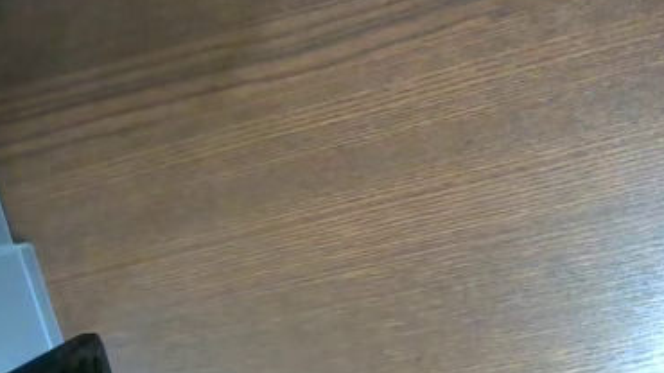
Say the depth of point (x=433, y=343). In meters, please. Answer in a sentence.
It's 0.290 m away.
Is point (x=74, y=217) set back farther from the camera than point (x=544, y=94)? Write 1 for yes and 0 for no.
1
How far does point (x=659, y=327) sit from point (x=433, y=343) in meters? Answer in a sentence.
It comes to 0.108 m.
How far from the camera would you say point (x=356, y=18) is in meters? Tell me briefly.
Depth: 0.281 m.
Point (x=359, y=158) — depth in meters? Answer in a sentence.
Its depth is about 0.288 m.
what is distance of point (x=569, y=29) to the camera
In meters, please. Answer in a sentence.
It's about 0.261 m away.
Estimate how far from the lens point (x=659, y=327) is. In meters, please. Tell me briefly.
Maybe 0.267 m.
Quick check: how far is point (x=544, y=94) from point (x=359, y=158) in meters? Tell me briefly.
Approximately 0.094 m.
